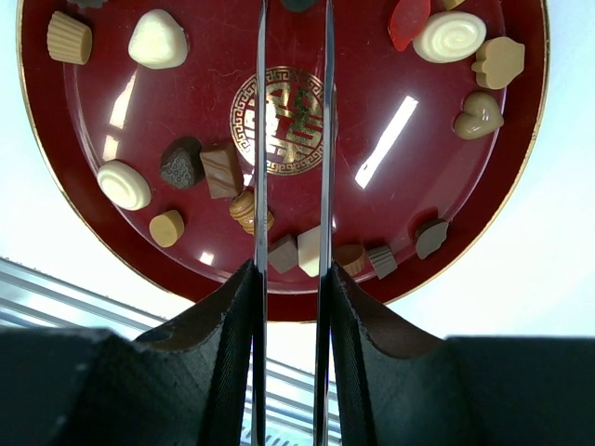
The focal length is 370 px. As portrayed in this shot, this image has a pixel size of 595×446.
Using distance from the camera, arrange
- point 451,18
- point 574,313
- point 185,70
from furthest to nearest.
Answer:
1. point 574,313
2. point 185,70
3. point 451,18

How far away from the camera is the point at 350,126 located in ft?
0.777

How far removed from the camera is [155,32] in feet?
0.647

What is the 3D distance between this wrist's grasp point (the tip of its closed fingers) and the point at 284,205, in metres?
0.119

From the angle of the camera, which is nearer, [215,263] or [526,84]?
[526,84]

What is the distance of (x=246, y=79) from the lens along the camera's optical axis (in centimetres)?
22.3

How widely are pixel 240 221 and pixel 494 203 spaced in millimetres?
171

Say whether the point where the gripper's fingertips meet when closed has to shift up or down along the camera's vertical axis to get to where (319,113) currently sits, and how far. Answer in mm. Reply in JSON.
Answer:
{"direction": "up", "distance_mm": 87}

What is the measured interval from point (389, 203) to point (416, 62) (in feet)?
0.310

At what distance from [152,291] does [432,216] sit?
23.5cm

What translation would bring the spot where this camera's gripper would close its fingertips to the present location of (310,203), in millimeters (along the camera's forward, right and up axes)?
(113, 12, 31)

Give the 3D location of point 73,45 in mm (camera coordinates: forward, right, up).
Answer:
(202, -126, 99)

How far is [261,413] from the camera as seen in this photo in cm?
11.9

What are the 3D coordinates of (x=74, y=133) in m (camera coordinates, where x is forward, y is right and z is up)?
(0.238, -0.148, 0.059)

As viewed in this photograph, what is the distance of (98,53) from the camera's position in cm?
21.7

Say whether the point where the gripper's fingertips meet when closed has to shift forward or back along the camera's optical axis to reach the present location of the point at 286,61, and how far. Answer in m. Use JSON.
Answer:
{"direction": "forward", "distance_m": 0.069}

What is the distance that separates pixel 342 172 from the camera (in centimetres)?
25.2

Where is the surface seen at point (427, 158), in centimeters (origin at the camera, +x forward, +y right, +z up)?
(24.6, 8.7, 4.4)

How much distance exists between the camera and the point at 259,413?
119 mm

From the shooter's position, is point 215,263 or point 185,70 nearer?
point 185,70

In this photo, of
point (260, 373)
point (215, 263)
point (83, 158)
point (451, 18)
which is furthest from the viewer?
point (215, 263)

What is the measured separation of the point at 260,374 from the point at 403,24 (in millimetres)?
190

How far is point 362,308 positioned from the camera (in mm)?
92

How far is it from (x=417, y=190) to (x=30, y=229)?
296mm

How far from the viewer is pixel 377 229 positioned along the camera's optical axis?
27.2 centimetres

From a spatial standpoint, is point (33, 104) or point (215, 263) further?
point (215, 263)

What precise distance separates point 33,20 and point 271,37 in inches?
5.01
